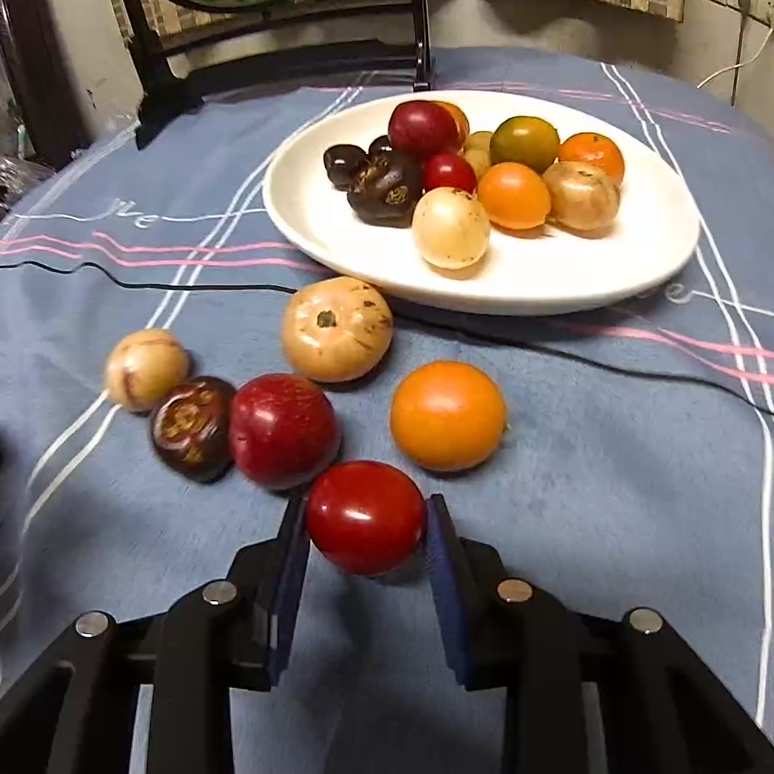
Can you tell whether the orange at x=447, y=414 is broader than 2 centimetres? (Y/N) Y
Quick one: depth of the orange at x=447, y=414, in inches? 5.3 inches.
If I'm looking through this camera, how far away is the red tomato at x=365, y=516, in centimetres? I'd estimate 10.5 centimetres.
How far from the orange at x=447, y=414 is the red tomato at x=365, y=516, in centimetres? Approximately 4.5 centimetres.
